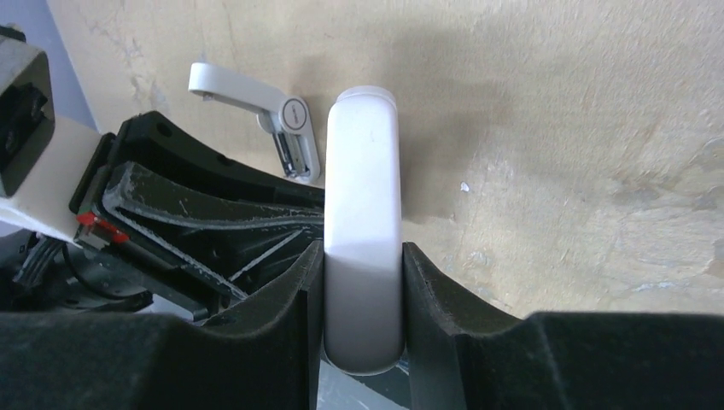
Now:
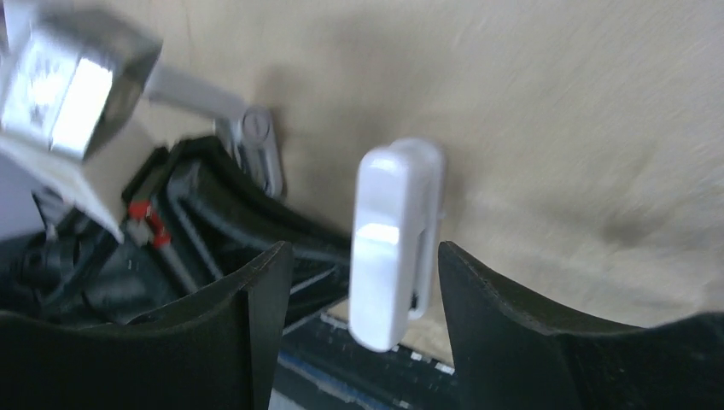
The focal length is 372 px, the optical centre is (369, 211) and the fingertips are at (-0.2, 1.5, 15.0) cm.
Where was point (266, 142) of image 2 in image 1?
[304, 128]
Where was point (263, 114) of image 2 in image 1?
[300, 102]
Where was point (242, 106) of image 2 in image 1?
[282, 97]
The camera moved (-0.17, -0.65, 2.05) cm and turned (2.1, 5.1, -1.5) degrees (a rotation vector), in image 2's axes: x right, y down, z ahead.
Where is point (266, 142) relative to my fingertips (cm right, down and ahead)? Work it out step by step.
Same point in image 1: (304, 128)
Lens distortion: small
With the camera's turn undone = (304, 128) rotated by (-2.1, -5.1, 1.5) degrees = (272, 139)
Parallax in x = 272 − 266 = 6 px, too small to triangulate
Estimated depth ≈ 23.7 cm
Right of the camera = (x − centre x) × depth / focal length = (266 − 369) × 23.7 / 372 = -6.6 cm
Down from the camera = (y − centre y) × depth / focal length = (142 − 211) × 23.7 / 372 = -4.4 cm
From the fingertips = (right, down, depth) − fingertips = (-6.6, -4.4, 23.7) − (-0.2, 1.5, 15.0) = (-6.4, -5.9, 8.7) cm
Between the fingers? no
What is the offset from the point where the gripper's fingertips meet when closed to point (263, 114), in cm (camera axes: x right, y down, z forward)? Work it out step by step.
Same point in image 1: (300, 102)
Lens distortion: small
With the camera's turn undone = (300, 102) rotated by (-2.1, -5.1, 1.5) degrees = (269, 112)
Parallax in x = 269 − 263 = 6 px, too small to triangulate
Estimated depth ≈ 23.2 cm
Right of the camera = (x − centre x) × depth / focal length = (263 − 369) × 23.2 / 372 = -6.6 cm
Down from the camera = (y − centre y) × depth / focal length = (114 − 211) × 23.2 / 372 = -6.0 cm
From the fingertips = (right, down, depth) − fingertips = (-6.6, -6.0, 23.2) − (-0.2, 1.5, 15.0) = (-6.4, -7.5, 8.2) cm
Between the fingers? no
